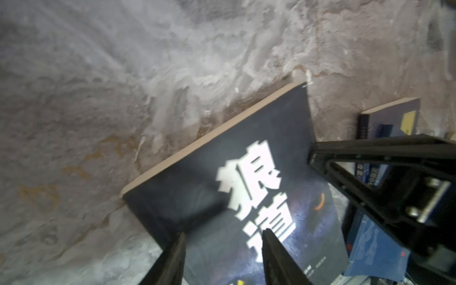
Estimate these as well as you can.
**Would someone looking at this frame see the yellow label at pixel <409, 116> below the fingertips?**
no

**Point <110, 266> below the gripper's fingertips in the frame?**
yes

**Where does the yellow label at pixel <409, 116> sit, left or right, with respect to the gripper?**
right

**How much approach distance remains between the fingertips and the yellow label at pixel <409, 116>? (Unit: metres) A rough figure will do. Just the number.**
0.14

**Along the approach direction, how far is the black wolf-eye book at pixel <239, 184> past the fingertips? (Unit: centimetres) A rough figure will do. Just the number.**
3

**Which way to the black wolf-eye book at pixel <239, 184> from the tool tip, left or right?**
right

